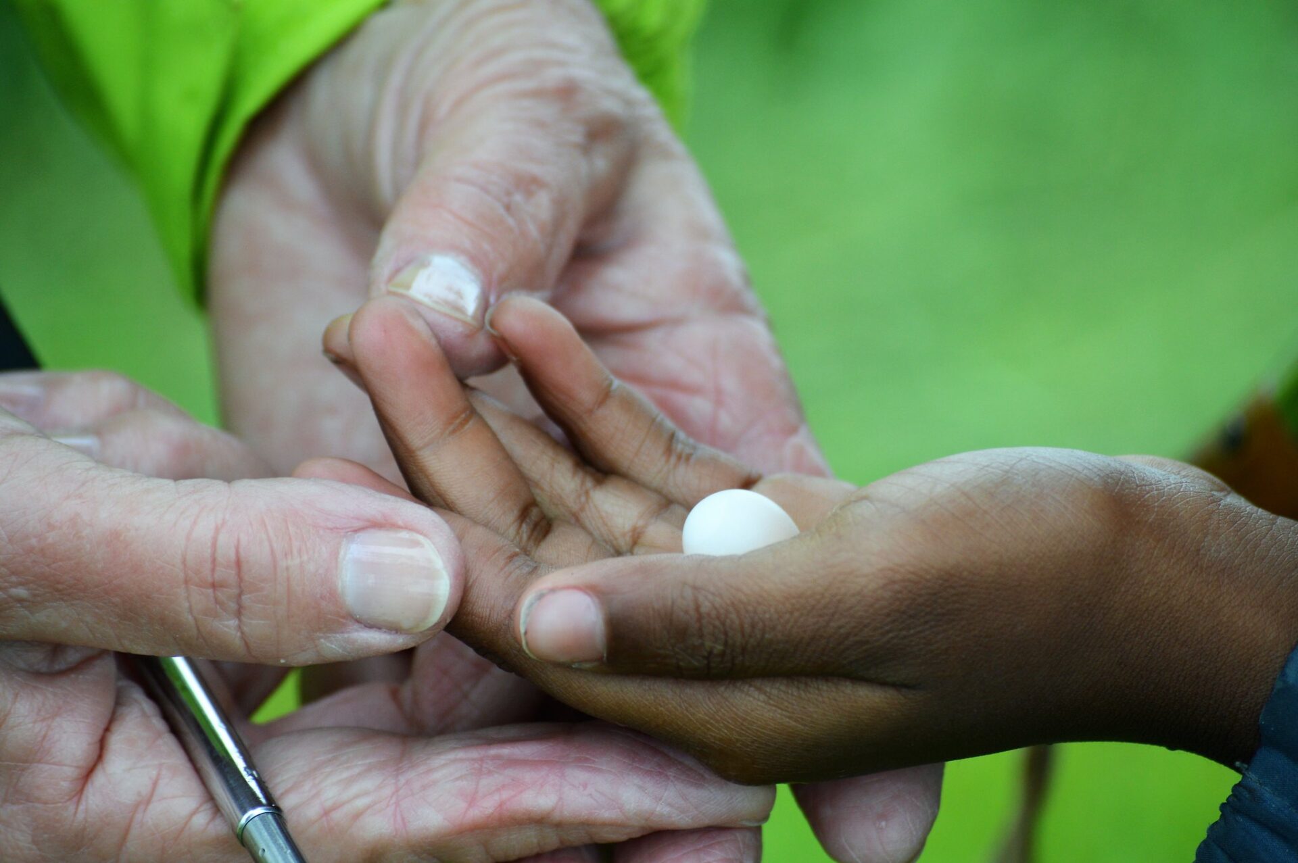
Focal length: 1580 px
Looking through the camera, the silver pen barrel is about 21.0 cm away.
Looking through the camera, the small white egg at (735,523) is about 21.2 cm away.
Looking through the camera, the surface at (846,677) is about 19.6 cm away.
